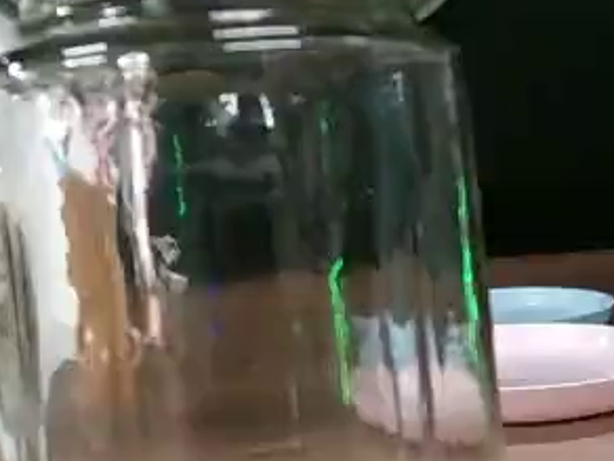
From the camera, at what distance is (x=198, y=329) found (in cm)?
10.4

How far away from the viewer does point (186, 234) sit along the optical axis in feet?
0.342

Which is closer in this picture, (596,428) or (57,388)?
(57,388)

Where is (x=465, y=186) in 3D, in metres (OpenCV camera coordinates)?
(0.023, -0.006, 0.120)

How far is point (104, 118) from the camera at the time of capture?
105mm

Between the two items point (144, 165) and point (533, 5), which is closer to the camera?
point (144, 165)

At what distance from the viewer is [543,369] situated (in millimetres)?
506

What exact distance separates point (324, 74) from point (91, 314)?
0.141ft

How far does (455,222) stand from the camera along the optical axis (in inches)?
4.61

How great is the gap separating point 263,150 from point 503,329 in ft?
1.627

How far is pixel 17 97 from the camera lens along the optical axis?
10.9 centimetres

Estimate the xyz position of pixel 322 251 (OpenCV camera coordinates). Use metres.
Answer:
(0.002, 0.003, 0.107)

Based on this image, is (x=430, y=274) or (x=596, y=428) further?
(x=596, y=428)

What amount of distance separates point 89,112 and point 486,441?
73mm

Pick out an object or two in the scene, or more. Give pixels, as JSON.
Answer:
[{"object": "glass jar", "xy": [253, 361]}]

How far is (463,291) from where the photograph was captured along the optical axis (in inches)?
4.60

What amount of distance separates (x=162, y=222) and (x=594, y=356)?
17.47 inches

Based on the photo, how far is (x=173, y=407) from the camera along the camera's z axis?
0.341 feet
